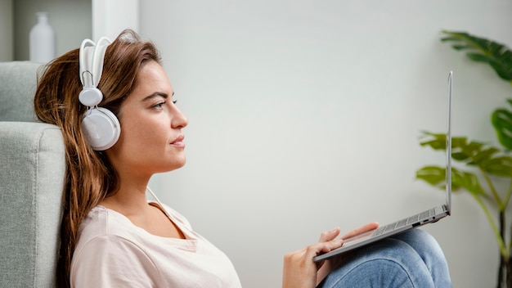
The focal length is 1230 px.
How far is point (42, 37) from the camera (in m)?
2.755
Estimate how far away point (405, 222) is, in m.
1.788
